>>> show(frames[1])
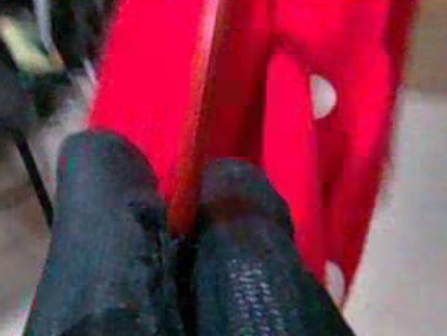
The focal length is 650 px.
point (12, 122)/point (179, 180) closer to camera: Point (179, 180)
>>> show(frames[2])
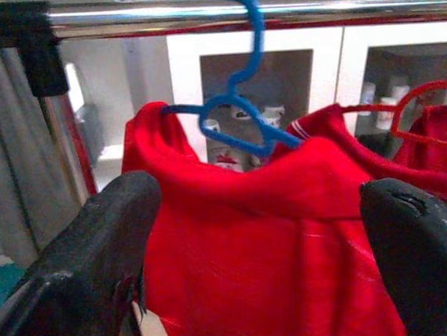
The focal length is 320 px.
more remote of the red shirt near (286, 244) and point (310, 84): Point (310, 84)
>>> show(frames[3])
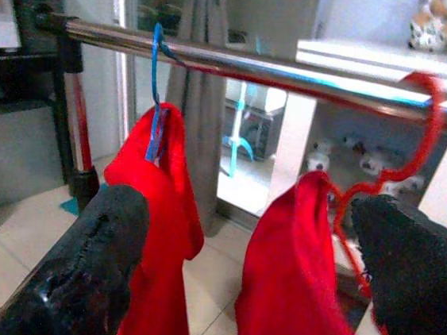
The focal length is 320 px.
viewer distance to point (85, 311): 62 mm
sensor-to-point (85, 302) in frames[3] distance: 62 mm
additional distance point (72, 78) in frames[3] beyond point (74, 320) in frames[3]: 317 mm
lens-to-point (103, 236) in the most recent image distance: 71 mm
